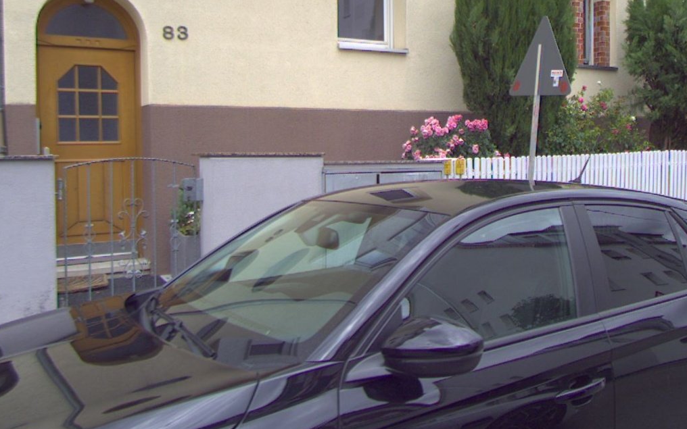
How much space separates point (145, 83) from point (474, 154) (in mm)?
3424

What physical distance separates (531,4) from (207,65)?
3768mm

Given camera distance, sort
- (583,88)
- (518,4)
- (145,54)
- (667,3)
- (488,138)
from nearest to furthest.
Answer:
(145,54), (518,4), (488,138), (667,3), (583,88)

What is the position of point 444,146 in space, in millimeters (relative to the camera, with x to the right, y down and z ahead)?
(1164, -739, 7521)

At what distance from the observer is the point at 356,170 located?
652 centimetres

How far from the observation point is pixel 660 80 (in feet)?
29.6

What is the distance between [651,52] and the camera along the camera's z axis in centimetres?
908

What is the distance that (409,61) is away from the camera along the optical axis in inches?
330

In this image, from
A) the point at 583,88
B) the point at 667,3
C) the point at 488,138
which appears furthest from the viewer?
the point at 583,88

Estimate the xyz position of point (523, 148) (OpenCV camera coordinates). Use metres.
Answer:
(2.12, -0.74, 7.69)

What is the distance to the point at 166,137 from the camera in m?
6.91

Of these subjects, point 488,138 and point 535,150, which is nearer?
point 535,150

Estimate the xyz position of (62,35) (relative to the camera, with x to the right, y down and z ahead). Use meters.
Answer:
(-2.80, -1.73, 6.70)

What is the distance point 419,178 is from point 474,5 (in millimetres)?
2684

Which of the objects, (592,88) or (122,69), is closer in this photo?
(122,69)

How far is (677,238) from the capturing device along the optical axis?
2695 millimetres

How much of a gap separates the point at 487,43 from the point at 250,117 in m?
2.83

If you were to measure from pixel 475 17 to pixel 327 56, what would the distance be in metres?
1.79

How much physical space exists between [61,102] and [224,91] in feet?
5.34

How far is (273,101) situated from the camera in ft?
24.7

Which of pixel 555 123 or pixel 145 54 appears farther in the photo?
pixel 555 123

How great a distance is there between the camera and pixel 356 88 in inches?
315

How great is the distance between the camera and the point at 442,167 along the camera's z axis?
253 inches
